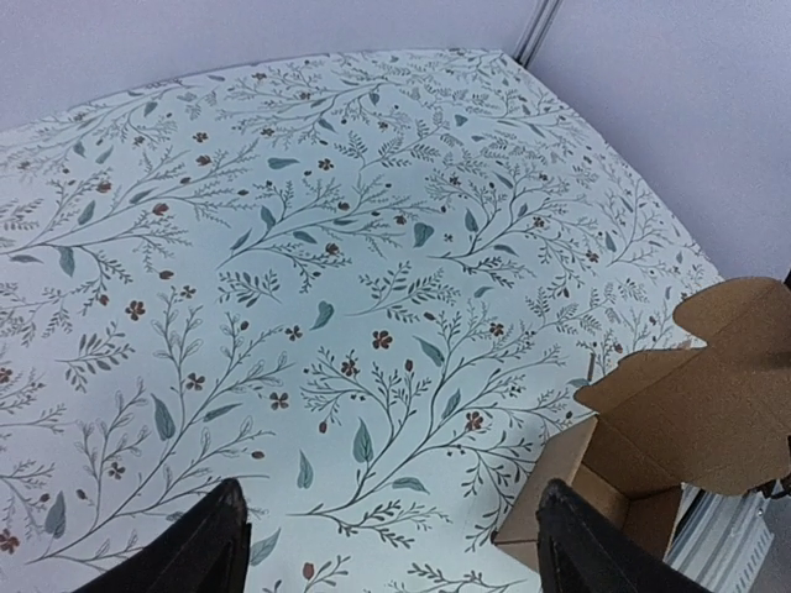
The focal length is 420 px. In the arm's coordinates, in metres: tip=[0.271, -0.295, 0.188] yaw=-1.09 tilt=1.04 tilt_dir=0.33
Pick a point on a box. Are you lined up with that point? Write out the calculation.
Box: at (698, 416)
Spot straight below the gripper: (320, 523)
Error right in the image ≈ 0.209 m
Error up in the image ≈ 0.041 m
Image right, in the arm's axes = (cos(yaw), sin(yaw)) = (cos(-1.09), sin(-1.09)) = (0.462, -0.887)
Image up, in the arm's axes = (-sin(yaw), cos(yaw)) = (0.887, 0.462)
Move = error right × image right + error up × image up = 0.209 × (0.462, -0.887) + 0.041 × (0.887, 0.462) = (0.133, -0.166) m
Target = tip + move = (0.271, -0.295) + (0.133, -0.166) = (0.404, -0.461) m
Distance to move = √(0.133² + (-0.166)²) = 0.213 m
Lined up (within 0.02 m)? 0.213 ≥ 0.02, so no
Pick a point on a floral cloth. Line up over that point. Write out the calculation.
Floral cloth: at (334, 281)
Spot straight below the gripper: (320, 523)
Error right in the image ≈ -0.003 m
Error up in the image ≈ 0.190 m
Image right, in the arm's axes = (cos(yaw), sin(yaw)) = (cos(-1.09), sin(-1.09)) = (0.462, -0.887)
Image up, in the arm's axes = (-sin(yaw), cos(yaw)) = (0.887, 0.462)
Move = error right × image right + error up × image up = -0.003 × (0.462, -0.887) + 0.190 × (0.887, 0.462) = (0.167, 0.090) m
Target = tip + move = (0.271, -0.295) + (0.167, 0.090) = (0.438, -0.205) m
Distance to move = √(0.167² + 0.090²) = 0.190 m
Already lined up (within 0.02 m)? 0.190 ≥ 0.02, so no
